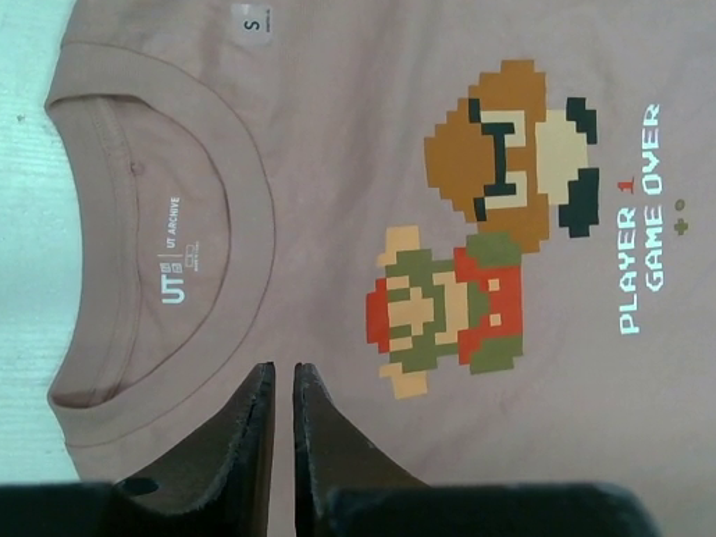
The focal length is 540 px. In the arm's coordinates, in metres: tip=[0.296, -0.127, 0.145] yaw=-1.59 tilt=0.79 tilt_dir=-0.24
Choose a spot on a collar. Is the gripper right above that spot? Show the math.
Collar: pixel (161, 235)
Going straight down, the gripper lands at: (238, 308)
Error right in the picture ≈ -0.038 m
Error up in the picture ≈ 0.037 m
Picture right, in the arm's axes = (cos(yaw), sin(yaw)) = (cos(-1.59), sin(-1.59)) = (-0.019, -1.000)
Picture up, in the arm's axes = (-sin(yaw), cos(yaw)) = (1.000, -0.019)
Move = error right × picture right + error up × picture up = -0.038 × (-0.019, -1.000) + 0.037 × (1.000, -0.019) = (0.038, 0.037) m
New position = tip + move = (0.296, -0.127) + (0.038, 0.037) = (0.334, -0.090) m
Length of the move = √(0.038² + 0.037²) = 0.053 m
Lined up (within 0.02 m)? 0.053 ≥ 0.02, so no
